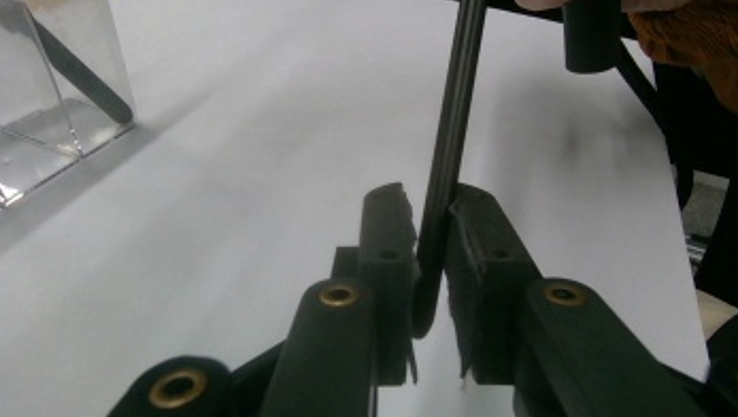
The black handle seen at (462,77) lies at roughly 8.8 cm from the camera.
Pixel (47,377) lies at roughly 15.8 cm from the camera.
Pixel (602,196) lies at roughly 26.2 cm from the camera.
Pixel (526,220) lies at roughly 24.1 cm from the camera.
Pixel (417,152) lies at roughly 27.8 cm from the camera.
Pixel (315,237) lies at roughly 21.8 cm from the camera.
